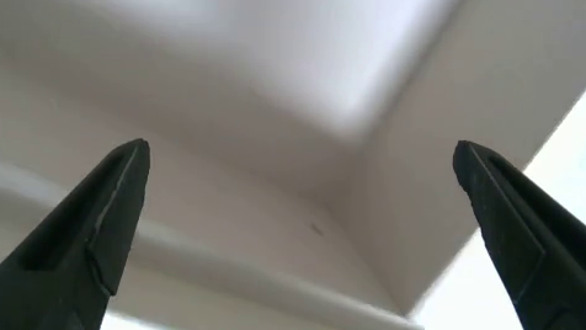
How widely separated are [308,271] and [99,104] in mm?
174

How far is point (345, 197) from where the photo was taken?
31.2cm

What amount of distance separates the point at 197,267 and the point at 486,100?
180 mm

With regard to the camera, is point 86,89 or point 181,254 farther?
point 86,89

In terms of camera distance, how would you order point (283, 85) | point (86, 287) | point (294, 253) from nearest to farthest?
point (86, 287), point (294, 253), point (283, 85)

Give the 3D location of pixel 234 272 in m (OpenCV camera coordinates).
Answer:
(-0.025, 0.046, 0.172)

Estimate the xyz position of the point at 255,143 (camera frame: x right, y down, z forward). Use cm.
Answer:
(-2.8, -1.6, 30.1)

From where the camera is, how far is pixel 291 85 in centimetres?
29.4

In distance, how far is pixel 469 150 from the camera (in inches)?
4.78

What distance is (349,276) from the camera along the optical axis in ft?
0.726

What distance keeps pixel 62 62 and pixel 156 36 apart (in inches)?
2.41

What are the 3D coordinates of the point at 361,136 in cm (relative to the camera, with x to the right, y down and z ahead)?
(5.3, -2.3, 32.1)

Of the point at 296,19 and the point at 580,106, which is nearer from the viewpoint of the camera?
the point at 580,106

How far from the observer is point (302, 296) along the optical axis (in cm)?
18.4

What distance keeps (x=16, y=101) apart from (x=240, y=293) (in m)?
0.147

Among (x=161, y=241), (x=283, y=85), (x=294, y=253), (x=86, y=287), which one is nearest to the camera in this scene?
(x=86, y=287)

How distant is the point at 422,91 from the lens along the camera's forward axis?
283 mm

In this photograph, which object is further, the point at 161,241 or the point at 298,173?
the point at 298,173

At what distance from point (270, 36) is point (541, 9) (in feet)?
0.526

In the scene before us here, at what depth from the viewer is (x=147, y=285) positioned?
5.89 inches

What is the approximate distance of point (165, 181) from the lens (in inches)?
8.19

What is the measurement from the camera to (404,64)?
1.003 feet

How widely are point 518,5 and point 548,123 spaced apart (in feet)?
0.289
